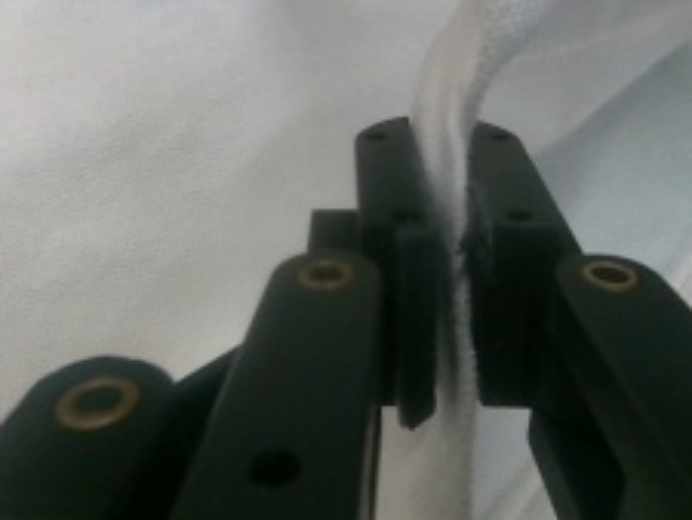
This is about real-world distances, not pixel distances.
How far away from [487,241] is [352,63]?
7.2cm

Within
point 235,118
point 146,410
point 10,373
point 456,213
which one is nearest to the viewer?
point 146,410

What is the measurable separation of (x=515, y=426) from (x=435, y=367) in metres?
0.03

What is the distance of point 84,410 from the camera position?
64 mm

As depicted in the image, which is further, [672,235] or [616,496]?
[672,235]

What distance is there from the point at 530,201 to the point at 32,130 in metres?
0.10

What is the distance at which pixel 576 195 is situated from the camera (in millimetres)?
137

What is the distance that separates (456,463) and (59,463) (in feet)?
0.17

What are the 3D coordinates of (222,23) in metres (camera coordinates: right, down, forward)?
(-0.026, -0.051, 0.145)

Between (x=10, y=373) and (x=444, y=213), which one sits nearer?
(x=444, y=213)

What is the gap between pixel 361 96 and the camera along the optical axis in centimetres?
14.0

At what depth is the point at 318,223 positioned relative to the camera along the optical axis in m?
0.10

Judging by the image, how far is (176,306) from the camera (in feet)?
0.40

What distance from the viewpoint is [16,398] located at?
11.5cm

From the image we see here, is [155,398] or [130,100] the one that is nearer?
[155,398]

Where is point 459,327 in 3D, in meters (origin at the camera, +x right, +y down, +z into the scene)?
(0.016, 0.009, 0.091)

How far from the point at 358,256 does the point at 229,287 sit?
4.5 centimetres

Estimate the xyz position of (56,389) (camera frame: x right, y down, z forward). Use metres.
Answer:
(-0.028, 0.013, 0.067)

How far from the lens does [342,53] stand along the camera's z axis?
0.470 ft

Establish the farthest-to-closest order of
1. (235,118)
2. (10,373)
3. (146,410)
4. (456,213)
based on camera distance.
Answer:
(235,118) > (10,373) > (456,213) > (146,410)

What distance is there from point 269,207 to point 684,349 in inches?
3.26

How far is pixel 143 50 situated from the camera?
14.2 centimetres

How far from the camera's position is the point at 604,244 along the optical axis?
0.433 feet
